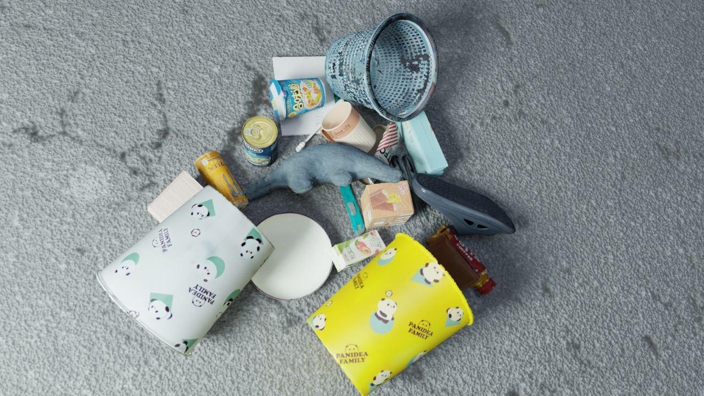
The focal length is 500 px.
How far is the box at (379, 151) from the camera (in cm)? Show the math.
Edges: (390, 122), (375, 183)
True span ≈ 14.7 cm
Span in pixels = √((390 − 375)² + (183 − 122)²) = 63 px
Depth = focal length × true span / span in pixels = 500 × 14.7 / 63 = 116.7 cm
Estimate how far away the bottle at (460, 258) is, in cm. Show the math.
Edges: (436, 231), (486, 294)
True span ≈ 18.0 cm
Span in pixels = √((486 − 436)² + (294 − 231)²) = 80 px
Depth = focal length × true span / span in pixels = 500 × 18.0 / 80 = 112.5 cm
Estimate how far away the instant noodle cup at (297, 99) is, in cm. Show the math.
Edges: (270, 98), (325, 98)
True span ≈ 12.9 cm
Span in pixels = 325 − 270 = 55 px
Depth = focal length × true span / span in pixels = 500 × 12.9 / 55 = 117.3 cm
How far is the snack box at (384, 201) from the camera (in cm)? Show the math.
Edges: (361, 209), (412, 201)
True span ≈ 11.5 cm
Span in pixels = √((412 − 361)² + (209 − 201)²) = 52 px
Depth = focal length × true span / span in pixels = 500 × 11.5 / 52 = 110.6 cm
